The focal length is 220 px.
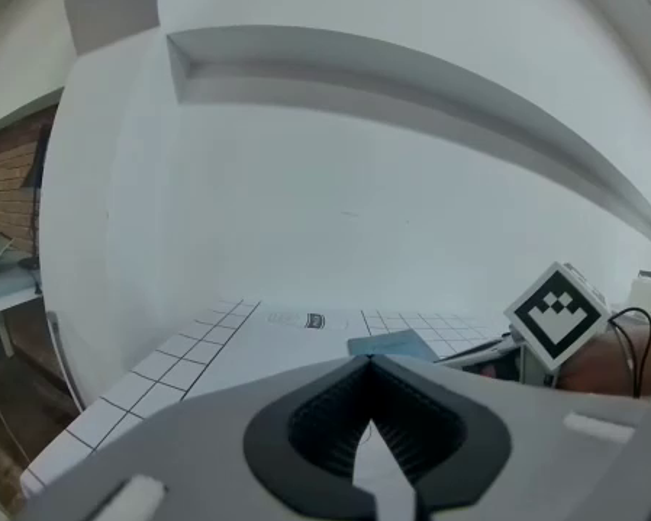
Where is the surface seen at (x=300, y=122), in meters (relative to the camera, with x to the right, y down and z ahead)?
(-0.083, -0.391, 0.570)

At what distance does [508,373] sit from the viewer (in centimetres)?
14.1

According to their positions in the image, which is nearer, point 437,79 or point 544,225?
point 437,79

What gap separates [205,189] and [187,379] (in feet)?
1.67

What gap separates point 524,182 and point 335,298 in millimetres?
820

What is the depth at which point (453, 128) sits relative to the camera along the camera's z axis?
559mm

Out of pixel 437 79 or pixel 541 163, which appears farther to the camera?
pixel 541 163

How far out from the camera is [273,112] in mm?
566

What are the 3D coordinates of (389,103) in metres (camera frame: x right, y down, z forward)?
(0.175, -0.478, 0.553)

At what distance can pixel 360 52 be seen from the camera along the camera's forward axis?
445 mm

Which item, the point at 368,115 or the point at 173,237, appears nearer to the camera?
the point at 368,115

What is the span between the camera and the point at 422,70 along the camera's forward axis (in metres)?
0.45

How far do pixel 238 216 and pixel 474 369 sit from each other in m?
0.64

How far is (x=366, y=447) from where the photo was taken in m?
0.22

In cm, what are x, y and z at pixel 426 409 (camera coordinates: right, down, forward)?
(3.4, 5.5, 6.4)

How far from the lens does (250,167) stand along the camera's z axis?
595mm

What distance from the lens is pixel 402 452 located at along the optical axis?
76mm

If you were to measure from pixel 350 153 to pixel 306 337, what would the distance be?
501 millimetres

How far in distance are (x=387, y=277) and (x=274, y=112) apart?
1.957ft

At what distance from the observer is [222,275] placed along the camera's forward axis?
0.65m

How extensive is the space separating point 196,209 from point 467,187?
84.6 cm
